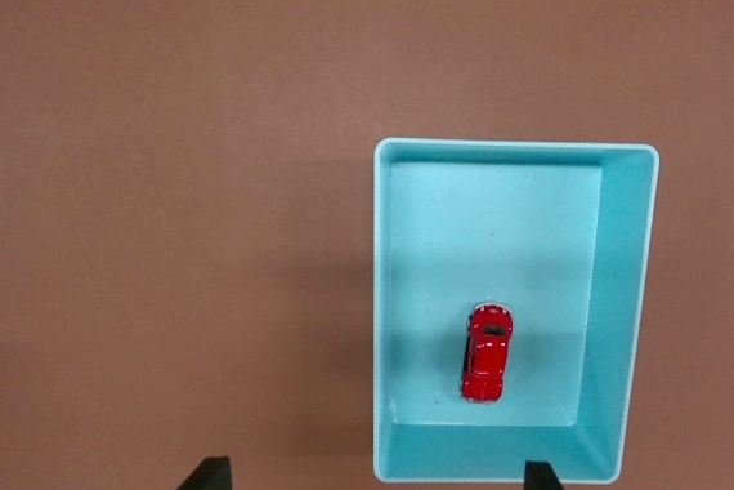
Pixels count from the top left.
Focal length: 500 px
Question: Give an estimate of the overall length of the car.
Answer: Approximately 10.2 centimeters

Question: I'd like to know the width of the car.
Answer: Approximately 4.1 centimeters

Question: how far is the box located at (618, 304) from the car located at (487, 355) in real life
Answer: Approximately 13.5 centimeters

